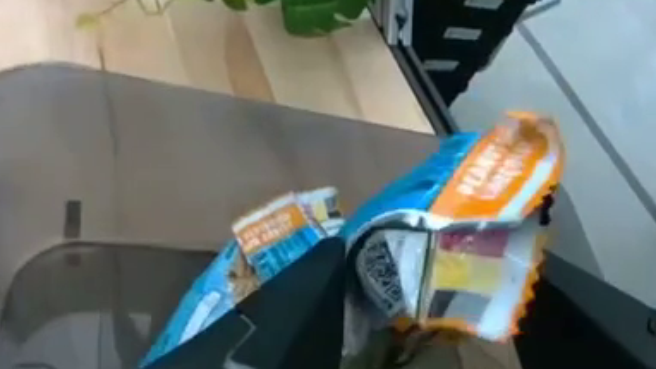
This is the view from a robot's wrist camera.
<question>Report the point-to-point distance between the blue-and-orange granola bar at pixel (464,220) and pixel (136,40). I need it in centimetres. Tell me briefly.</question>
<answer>A string stretched from the blue-and-orange granola bar at pixel (464,220) to pixel (136,40) would measure 25.6cm.</answer>
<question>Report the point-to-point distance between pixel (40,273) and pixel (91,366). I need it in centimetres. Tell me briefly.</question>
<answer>A string stretched from pixel (40,273) to pixel (91,366) would measure 3.8cm.</answer>
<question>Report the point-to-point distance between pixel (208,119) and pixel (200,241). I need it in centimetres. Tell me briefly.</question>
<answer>A string stretched from pixel (208,119) to pixel (200,241) would measure 6.8cm.</answer>
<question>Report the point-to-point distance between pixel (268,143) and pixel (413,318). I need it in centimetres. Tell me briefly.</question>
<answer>A string stretched from pixel (268,143) to pixel (413,318) would measure 11.8cm.</answer>
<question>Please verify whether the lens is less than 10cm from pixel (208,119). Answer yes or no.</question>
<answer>no</answer>
